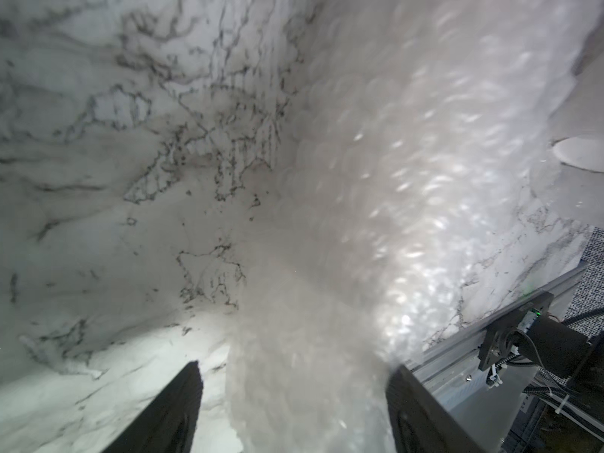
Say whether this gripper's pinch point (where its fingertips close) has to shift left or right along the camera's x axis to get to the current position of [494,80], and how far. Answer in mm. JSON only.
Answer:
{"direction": "right", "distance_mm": 50}

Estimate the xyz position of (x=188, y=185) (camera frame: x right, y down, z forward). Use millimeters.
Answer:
(-43, -14, 92)

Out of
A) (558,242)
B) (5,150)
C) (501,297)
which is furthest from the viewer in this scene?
(558,242)

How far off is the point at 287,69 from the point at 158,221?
0.239ft

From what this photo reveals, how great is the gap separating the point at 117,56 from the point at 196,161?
35mm

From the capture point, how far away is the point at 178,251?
0.321 feet

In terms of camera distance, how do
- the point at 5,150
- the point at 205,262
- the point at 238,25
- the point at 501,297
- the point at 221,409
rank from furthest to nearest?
the point at 501,297, the point at 221,409, the point at 205,262, the point at 238,25, the point at 5,150

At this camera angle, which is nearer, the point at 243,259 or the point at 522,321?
the point at 243,259

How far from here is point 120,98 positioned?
0.241 ft

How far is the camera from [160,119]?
8.1 centimetres

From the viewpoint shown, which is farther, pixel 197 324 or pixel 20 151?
pixel 197 324

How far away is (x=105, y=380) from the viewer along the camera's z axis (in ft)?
0.320

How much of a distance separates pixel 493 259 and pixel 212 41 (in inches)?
12.84

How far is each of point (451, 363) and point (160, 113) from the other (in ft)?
1.257

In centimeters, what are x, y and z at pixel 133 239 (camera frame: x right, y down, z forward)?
(-6.1, 0.5, 8.7)

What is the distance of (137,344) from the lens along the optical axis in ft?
0.329

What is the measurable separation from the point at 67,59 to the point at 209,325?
0.337ft

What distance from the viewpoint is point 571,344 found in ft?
1.125

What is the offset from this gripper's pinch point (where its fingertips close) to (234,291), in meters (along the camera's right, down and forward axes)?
(-0.026, -0.022, 0.023)

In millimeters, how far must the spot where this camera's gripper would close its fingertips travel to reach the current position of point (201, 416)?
73

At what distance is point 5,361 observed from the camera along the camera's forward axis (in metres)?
0.078

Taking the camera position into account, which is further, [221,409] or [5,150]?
[221,409]

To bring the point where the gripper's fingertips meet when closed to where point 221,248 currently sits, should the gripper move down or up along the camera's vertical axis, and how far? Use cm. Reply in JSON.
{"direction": "up", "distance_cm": 4.2}

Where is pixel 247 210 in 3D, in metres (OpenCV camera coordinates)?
(-0.024, -0.006, 0.108)

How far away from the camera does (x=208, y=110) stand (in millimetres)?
88

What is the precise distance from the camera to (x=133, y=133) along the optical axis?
0.078 metres
